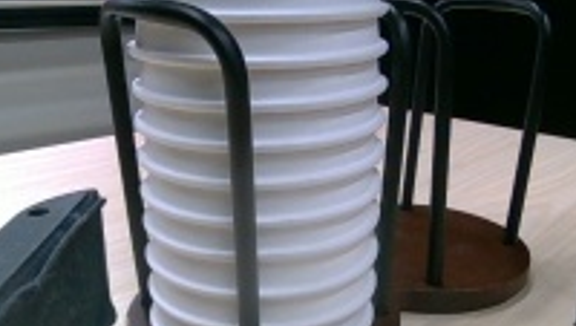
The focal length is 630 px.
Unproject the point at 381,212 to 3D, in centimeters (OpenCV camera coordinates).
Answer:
(3.5, 1.8, 23.3)

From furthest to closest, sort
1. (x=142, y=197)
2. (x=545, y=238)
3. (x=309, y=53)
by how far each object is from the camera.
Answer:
(x=545, y=238) > (x=142, y=197) > (x=309, y=53)

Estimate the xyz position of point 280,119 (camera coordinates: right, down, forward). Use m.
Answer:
(-0.002, -0.013, 0.186)

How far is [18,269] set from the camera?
0.065m

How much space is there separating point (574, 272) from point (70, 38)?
144.9 cm

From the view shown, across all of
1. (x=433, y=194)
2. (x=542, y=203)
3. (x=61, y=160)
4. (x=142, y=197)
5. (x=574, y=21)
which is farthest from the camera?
(x=574, y=21)

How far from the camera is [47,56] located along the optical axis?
151.5 centimetres

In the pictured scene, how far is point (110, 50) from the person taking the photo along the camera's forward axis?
0.687 ft

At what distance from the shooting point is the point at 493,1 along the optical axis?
0.311 m

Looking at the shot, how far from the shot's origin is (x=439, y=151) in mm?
255

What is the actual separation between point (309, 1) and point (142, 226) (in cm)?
10.6

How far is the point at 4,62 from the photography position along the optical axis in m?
1.450

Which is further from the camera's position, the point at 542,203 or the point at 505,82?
the point at 505,82

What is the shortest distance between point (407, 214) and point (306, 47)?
192mm

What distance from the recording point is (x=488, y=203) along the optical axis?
16.50 inches

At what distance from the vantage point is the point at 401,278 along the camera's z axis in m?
0.278

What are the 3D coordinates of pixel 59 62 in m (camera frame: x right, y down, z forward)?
(-0.562, -0.247, 1.535)

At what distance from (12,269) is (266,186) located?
0.126 m

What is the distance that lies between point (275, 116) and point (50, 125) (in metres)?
1.496

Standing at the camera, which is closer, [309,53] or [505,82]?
[309,53]

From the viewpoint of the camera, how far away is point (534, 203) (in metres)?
0.409

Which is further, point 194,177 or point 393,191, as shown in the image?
point 393,191

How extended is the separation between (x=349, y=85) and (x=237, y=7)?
42mm
